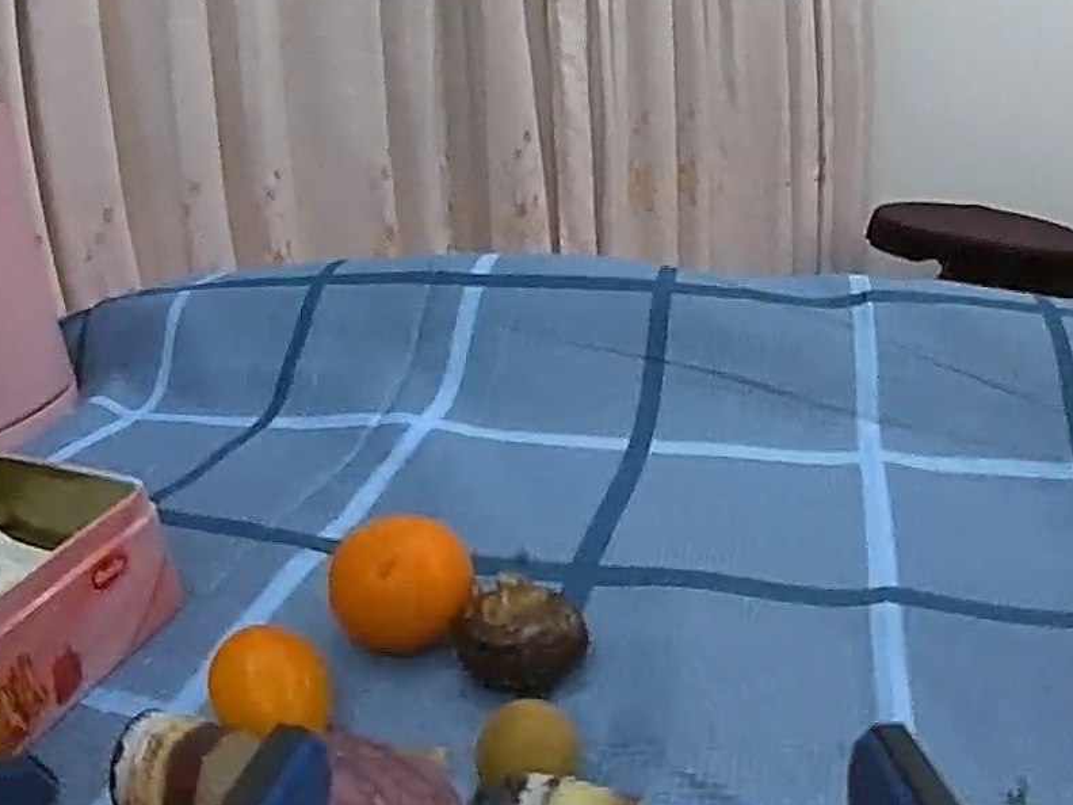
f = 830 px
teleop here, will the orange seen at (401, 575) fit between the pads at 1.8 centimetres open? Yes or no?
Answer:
no
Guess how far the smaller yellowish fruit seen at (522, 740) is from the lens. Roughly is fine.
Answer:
19 centimetres
